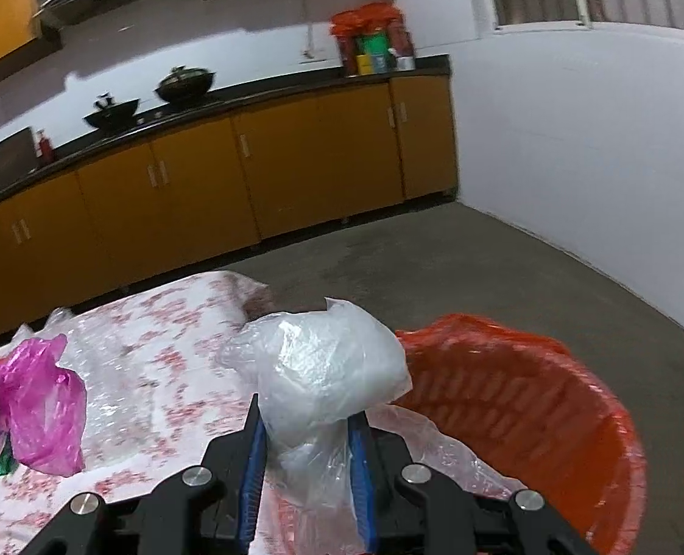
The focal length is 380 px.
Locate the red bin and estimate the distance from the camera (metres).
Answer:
[539, 414], 0.312 metres

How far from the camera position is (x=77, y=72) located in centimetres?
152.3

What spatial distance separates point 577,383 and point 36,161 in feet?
8.17

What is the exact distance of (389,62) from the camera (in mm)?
1892

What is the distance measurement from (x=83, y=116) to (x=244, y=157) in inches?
43.44

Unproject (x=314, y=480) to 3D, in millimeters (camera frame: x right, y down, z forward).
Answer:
(-7, 58, 97)

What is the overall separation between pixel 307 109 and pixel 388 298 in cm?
95.9

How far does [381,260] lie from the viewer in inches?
63.93

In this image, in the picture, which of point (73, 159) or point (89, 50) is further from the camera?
point (89, 50)

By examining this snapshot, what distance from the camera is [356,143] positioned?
1779 mm

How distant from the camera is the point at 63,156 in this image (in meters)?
1.67

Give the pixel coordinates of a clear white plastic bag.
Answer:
(326, 377)

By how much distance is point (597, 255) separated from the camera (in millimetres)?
1290

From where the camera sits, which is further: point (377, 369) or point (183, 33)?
point (183, 33)

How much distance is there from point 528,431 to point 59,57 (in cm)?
256.8

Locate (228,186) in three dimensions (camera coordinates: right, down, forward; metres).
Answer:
(-0.515, -0.429, 1.651)

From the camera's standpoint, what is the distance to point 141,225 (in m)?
1.56

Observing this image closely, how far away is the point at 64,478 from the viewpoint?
0.23 meters

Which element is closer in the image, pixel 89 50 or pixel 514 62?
pixel 514 62
